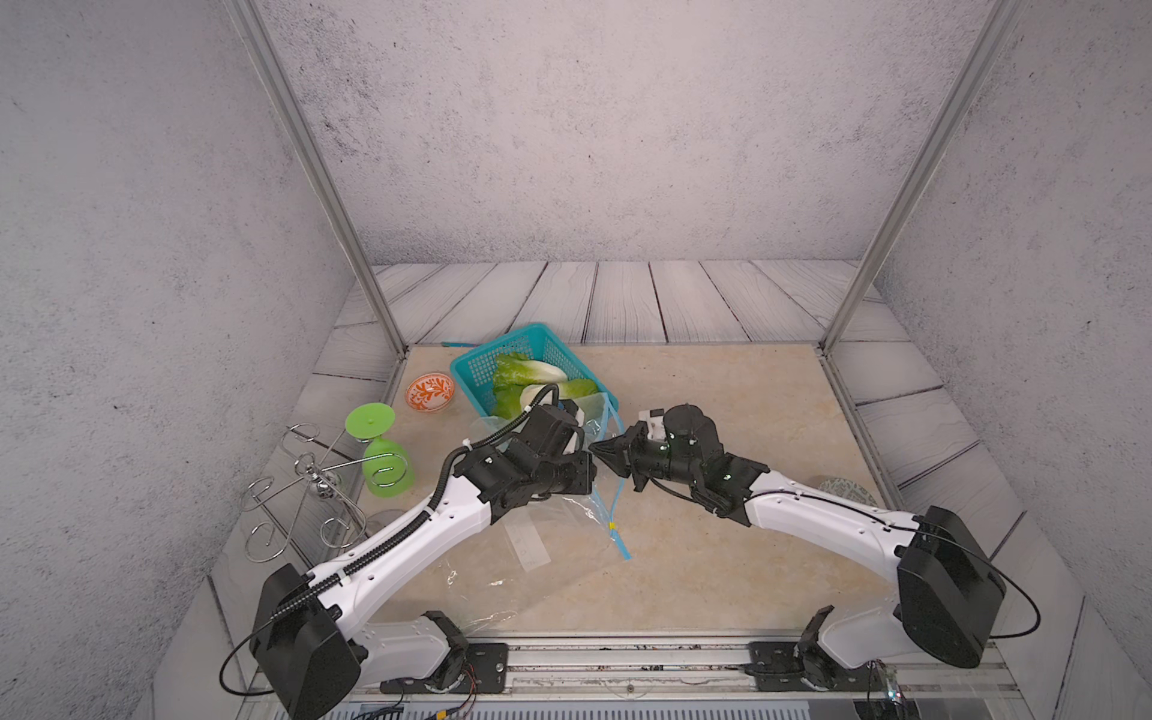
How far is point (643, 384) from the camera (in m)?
1.16
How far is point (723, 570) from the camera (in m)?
0.85
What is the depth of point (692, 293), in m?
1.16
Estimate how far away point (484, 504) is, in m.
0.51
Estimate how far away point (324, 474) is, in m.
0.66
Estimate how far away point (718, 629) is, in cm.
79.2
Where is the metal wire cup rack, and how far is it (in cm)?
(321, 477), 65.0 cm
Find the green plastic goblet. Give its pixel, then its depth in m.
(388, 470), 0.680 m
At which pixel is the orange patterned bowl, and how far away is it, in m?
(431, 391), 1.111 m
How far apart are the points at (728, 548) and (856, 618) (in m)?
0.32
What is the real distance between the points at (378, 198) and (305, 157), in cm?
14.1
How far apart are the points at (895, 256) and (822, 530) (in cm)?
78.6
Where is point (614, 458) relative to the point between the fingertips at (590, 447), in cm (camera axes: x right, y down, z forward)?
3.8, 0.6, -6.7
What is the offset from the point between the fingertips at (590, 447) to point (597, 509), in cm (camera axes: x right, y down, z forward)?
1.2, 10.5, -0.3
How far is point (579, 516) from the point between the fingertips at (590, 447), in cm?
11.9
